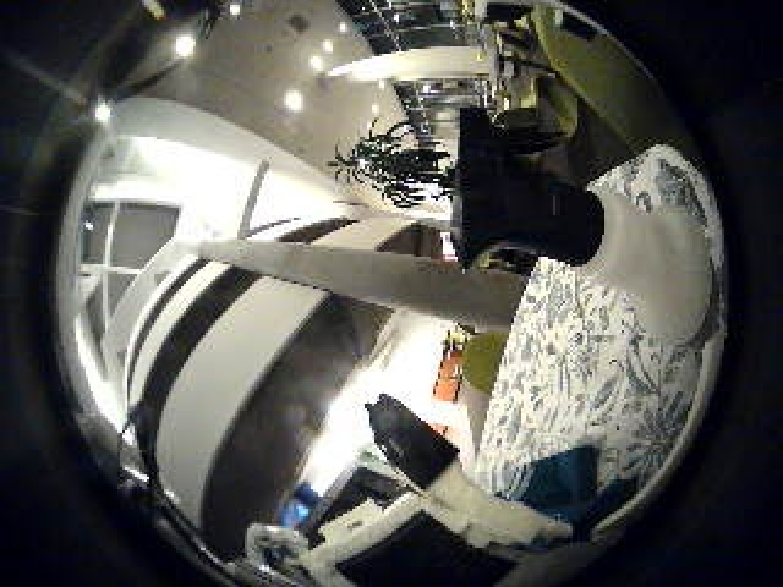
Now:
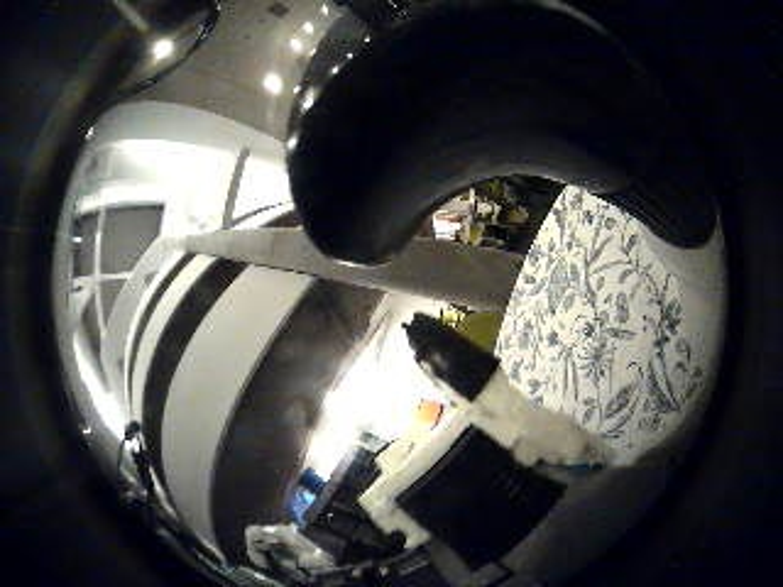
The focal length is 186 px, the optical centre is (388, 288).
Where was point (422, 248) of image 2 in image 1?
[430, 269]
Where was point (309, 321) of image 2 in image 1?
[319, 334]
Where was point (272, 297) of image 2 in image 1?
[285, 307]
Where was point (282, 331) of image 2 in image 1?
[292, 341]
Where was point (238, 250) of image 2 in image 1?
[253, 261]
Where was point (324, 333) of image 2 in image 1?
[332, 347]
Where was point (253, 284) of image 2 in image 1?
[266, 295]
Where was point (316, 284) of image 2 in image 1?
[329, 300]
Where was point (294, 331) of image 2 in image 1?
[304, 342]
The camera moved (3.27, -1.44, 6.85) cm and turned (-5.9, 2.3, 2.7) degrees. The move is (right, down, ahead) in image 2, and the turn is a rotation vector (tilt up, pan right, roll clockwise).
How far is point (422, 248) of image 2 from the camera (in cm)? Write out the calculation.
Match in image 1: (430, 269)
Lens distortion: small
Without the rotation = (430, 269) rotated by (5.9, -2.3, -2.7) degrees = (421, 248)
Disparity in x = 421 - 422 = -1 px, too small to triangulate
Depth ≈ 165.3 cm
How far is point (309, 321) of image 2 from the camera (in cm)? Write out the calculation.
Match in image 1: (319, 334)
Lens distortion: small
Without the rotation = (319, 334) rotated by (5.9, -2.3, -2.7) degrees = (314, 318)
Disparity in x = 314 - 309 = 5 px, too small to triangulate
Depth ≈ 207.5 cm
